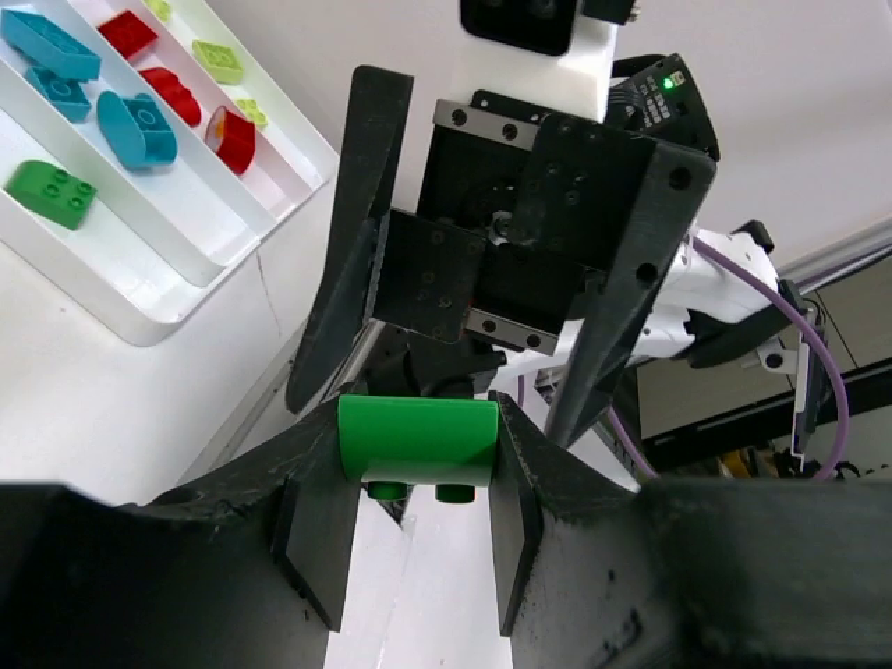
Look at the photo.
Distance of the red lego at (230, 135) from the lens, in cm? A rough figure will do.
50 cm.

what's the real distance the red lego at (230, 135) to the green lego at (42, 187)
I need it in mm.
173 mm.

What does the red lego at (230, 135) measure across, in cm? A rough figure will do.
6 cm.

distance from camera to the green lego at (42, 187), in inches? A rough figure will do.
15 in.

